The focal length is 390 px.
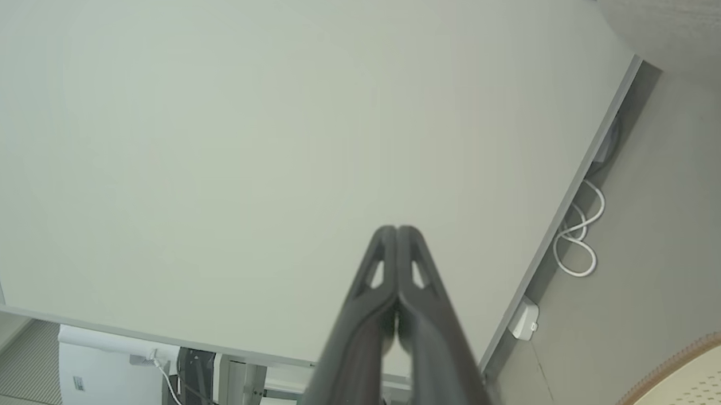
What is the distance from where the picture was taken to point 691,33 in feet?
0.752

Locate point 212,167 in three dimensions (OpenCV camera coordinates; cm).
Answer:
(-27.7, -6.5, 76.2)

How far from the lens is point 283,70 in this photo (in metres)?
0.676

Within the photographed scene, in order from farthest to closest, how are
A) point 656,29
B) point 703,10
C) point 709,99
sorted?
1. point 709,99
2. point 656,29
3. point 703,10

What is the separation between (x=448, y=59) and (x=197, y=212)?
21.98 inches

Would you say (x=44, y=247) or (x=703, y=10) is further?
(x=44, y=247)

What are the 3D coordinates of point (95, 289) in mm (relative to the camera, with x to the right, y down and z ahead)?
(-588, 193, 903)

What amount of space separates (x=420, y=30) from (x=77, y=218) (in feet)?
2.488

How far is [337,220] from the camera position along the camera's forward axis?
800 mm

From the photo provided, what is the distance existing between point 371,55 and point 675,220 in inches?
22.03

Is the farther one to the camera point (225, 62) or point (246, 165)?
point (246, 165)

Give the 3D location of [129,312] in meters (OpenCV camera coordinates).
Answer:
(-0.530, 0.253, 0.929)

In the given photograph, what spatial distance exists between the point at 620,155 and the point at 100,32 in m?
0.948

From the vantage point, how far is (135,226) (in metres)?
0.825

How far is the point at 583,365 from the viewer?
691 mm

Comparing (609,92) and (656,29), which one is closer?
(656,29)

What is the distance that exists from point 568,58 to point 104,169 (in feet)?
2.849

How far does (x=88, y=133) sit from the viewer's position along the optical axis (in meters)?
0.743

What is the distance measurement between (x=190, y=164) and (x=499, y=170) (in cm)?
58.4

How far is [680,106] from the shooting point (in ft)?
1.945

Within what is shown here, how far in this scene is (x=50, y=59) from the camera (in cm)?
68.8

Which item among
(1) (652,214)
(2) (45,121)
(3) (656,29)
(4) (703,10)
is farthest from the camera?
(2) (45,121)

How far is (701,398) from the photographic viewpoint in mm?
373
